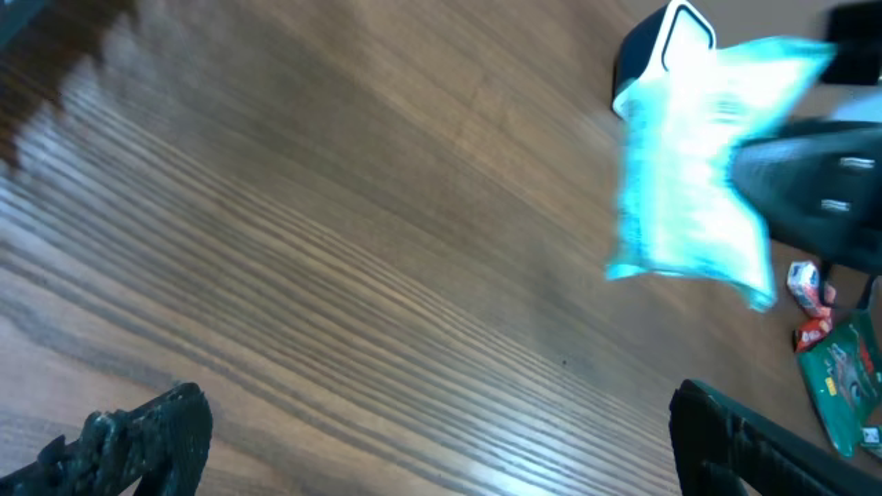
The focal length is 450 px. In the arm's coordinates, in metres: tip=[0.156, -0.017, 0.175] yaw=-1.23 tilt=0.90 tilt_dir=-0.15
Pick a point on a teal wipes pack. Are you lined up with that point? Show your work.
Teal wipes pack: pixel (693, 234)
Spot straight below the gripper: (262, 394)
Gap right in the picture ≈ 0.150 m
Gap up in the picture ≈ 0.074 m
Picture right, in the arm's axes = (cos(yaw), sin(yaw)) = (cos(-1.23), sin(-1.23)) = (0.334, -0.942)
Picture up, in the arm's axes = (-sin(yaw), cos(yaw)) = (0.942, 0.334)
Move = gap right × picture right + gap up × picture up = 0.150 × (0.334, -0.942) + 0.074 × (0.942, 0.334) = (0.120, -0.117) m
Goal = tip + move = (0.156, -0.017) + (0.120, -0.117) = (0.276, -0.134) m
Length of the move = √(0.120² + (-0.117)²) = 0.168 m
Lined up (within 0.02 m)? 0.168 ≥ 0.02, so no
